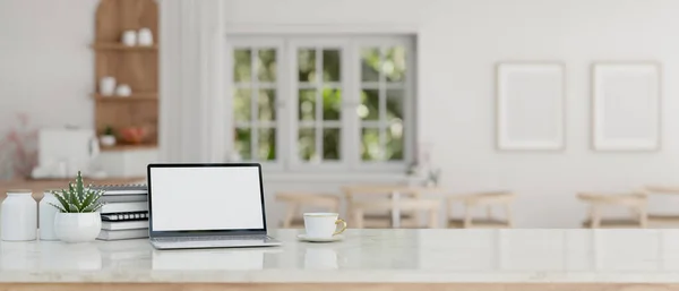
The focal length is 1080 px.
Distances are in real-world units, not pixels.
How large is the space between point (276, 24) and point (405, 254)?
22.7 ft

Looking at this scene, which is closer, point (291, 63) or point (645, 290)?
point (645, 290)

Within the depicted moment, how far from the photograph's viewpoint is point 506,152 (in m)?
9.81

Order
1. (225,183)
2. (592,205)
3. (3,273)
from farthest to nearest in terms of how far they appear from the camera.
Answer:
1. (592,205)
2. (225,183)
3. (3,273)

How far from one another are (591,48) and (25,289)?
25.5 feet

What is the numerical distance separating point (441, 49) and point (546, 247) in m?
6.66

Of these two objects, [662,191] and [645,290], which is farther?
[662,191]

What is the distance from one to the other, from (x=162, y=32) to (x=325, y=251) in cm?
672

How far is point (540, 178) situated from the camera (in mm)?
9812

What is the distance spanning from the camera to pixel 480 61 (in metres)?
9.77

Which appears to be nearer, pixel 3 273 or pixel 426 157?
pixel 3 273

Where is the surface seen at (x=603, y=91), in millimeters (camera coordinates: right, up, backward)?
(2414, 496, -9820)

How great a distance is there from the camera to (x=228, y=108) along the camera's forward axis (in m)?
10.0

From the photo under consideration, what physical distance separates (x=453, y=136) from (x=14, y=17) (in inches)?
161

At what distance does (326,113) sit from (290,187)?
782 mm

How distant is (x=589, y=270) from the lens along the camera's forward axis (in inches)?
109

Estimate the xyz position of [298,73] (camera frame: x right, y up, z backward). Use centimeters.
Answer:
(-39, 68, -1009)

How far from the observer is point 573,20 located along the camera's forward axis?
978cm

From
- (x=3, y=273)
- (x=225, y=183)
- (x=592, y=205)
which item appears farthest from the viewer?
(x=592, y=205)

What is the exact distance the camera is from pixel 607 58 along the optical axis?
9.78 metres

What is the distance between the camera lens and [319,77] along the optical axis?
396 inches

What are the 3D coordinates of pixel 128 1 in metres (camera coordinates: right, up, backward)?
(-1.89, 1.28, -9.61)

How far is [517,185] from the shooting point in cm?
981
